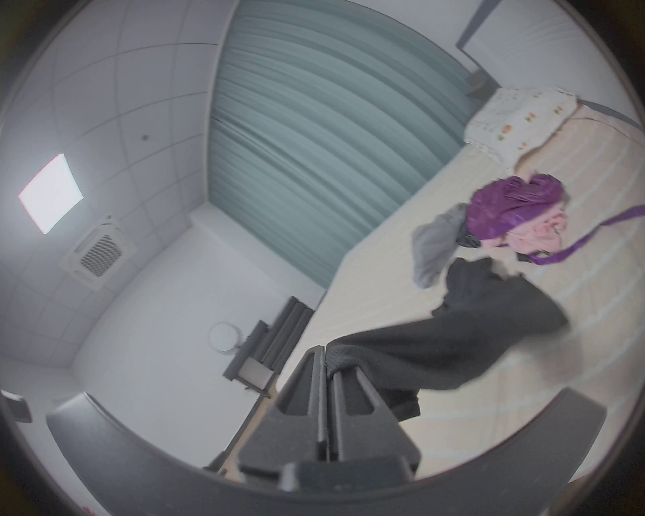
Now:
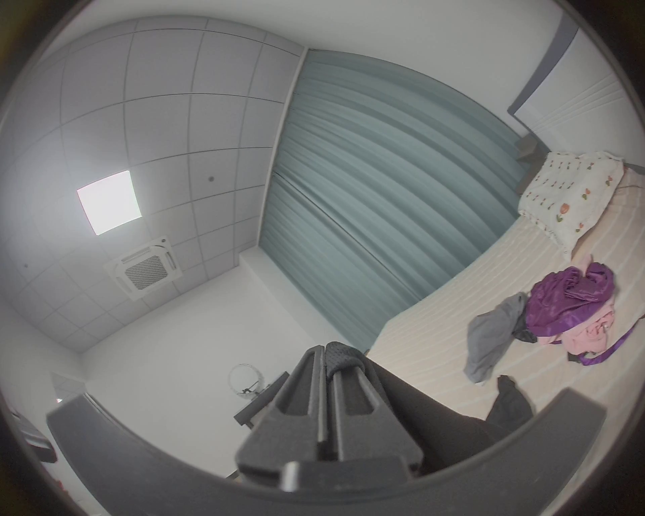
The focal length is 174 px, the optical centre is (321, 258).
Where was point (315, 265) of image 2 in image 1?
[269, 210]
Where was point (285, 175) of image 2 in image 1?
[226, 120]
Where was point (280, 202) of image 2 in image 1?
[224, 150]
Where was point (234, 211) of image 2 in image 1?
[175, 168]
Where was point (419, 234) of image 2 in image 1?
[368, 166]
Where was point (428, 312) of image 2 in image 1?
[380, 238]
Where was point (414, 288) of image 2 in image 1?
[367, 221]
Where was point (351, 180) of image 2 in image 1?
[296, 116]
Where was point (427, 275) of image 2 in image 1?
[378, 206]
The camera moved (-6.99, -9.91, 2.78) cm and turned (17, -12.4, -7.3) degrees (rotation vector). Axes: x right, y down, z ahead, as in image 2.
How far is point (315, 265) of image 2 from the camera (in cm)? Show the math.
Match in image 1: (269, 210)
Lens distortion: small
Without the rotation = (269, 210) rotated by (-17, 12.4, 7.3) degrees = (312, 260)
Disparity in y = 260 - 265 = -5 px, too small to triangulate
Estimated depth ~ 257.9 cm
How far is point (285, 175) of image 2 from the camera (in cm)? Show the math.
Match in image 1: (226, 120)
Lens distortion: too large to triangulate
Estimated depth ~ 223.0 cm
